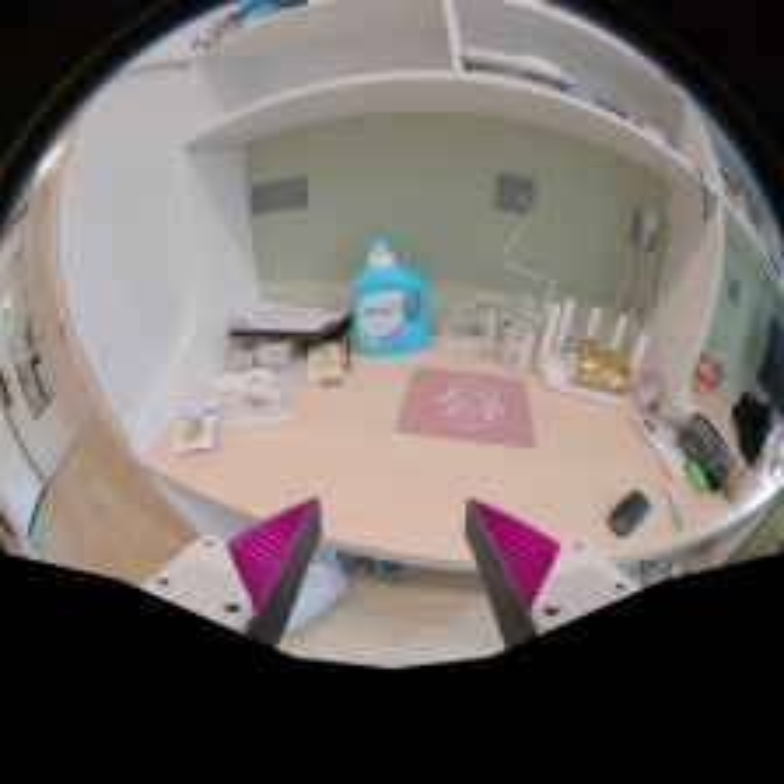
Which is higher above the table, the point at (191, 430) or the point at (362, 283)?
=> point at (362, 283)
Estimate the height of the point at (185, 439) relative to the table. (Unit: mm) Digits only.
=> 15
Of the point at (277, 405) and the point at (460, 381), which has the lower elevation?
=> point at (460, 381)
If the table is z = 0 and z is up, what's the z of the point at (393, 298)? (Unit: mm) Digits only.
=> 151
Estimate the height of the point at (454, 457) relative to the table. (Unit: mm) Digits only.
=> 0
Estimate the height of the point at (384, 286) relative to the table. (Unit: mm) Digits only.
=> 182
